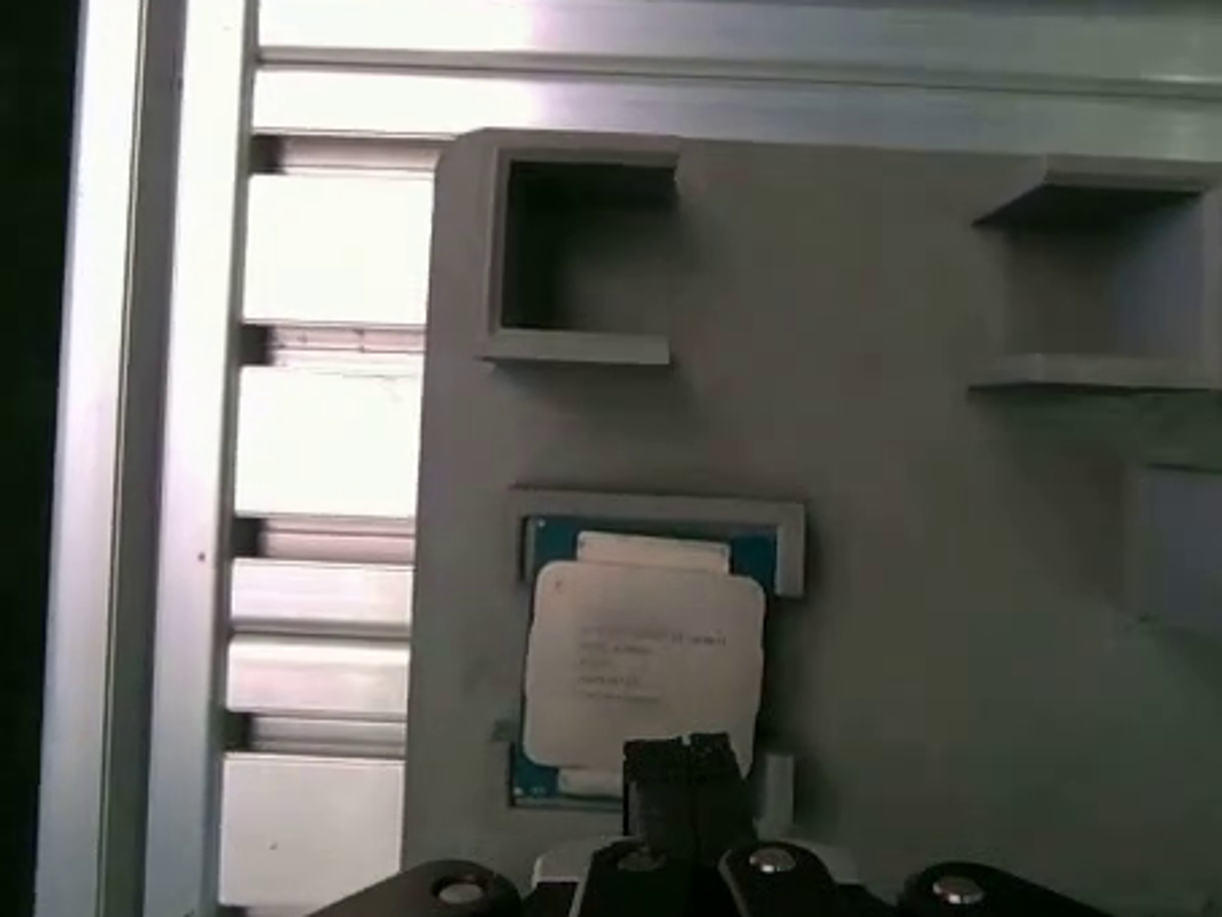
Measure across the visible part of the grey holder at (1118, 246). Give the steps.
Real size ≈ 3.8 cm
Opposite edges: (1106, 160), (1106, 387)
Size in pixels = 387 - 160 = 227 px
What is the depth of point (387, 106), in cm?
22.4
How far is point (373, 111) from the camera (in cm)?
22.4
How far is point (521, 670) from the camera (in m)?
0.21
